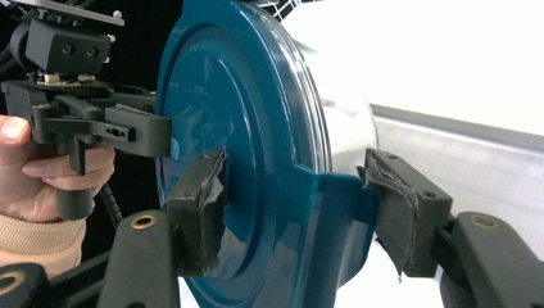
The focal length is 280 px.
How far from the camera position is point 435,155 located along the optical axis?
35.3 centimetres

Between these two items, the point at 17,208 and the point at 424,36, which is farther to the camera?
the point at 424,36

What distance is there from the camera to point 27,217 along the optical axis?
0.24 meters

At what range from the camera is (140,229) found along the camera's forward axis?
0.06 metres

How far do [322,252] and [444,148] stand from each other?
1.146ft

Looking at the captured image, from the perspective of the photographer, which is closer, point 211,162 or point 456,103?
point 211,162

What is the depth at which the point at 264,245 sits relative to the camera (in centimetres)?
8.7

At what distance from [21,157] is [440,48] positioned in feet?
1.91

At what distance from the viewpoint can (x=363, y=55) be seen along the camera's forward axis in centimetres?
56.9

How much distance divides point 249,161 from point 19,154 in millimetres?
216

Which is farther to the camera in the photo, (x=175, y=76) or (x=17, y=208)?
(x=17, y=208)

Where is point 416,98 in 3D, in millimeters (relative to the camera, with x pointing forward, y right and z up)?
(439, 229, 88)

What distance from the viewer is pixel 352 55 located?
0.59 m

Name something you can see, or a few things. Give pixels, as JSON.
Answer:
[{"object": "lid", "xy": [218, 96]}]

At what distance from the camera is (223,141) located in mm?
102

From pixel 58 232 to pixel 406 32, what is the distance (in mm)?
634

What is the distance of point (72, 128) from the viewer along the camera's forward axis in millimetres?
151

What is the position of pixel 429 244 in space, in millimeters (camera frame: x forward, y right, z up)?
(68, 39, -22)
